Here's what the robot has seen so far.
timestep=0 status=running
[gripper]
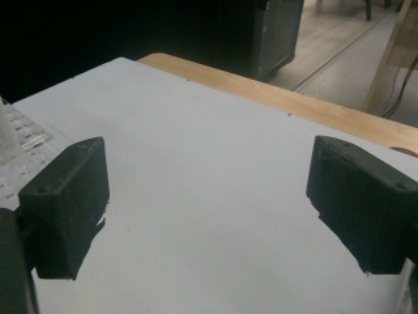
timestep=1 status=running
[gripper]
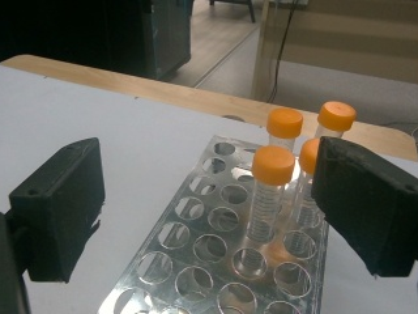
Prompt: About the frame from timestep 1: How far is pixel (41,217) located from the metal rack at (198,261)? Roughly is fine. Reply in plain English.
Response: Roughly 113 mm in a straight line.

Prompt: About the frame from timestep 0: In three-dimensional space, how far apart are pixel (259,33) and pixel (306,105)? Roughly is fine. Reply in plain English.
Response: 1193 mm or so.

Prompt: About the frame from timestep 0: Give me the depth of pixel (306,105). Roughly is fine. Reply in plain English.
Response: Pixel (306,105) sits about 488 mm away.

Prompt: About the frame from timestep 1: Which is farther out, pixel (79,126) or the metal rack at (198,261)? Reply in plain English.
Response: Looks like pixel (79,126).

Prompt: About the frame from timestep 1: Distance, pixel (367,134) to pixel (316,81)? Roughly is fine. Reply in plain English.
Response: Looks like 1817 mm.

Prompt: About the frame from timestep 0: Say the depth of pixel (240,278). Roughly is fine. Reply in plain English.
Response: That's 244 mm.

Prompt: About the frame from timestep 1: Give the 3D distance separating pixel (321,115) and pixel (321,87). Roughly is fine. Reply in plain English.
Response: They're about 2020 mm apart.

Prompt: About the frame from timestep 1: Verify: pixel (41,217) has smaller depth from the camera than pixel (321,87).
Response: yes

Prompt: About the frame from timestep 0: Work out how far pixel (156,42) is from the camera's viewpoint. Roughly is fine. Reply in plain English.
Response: 1394 mm, roughly.

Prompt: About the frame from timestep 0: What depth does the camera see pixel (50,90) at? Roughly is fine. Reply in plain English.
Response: It's 506 mm away.

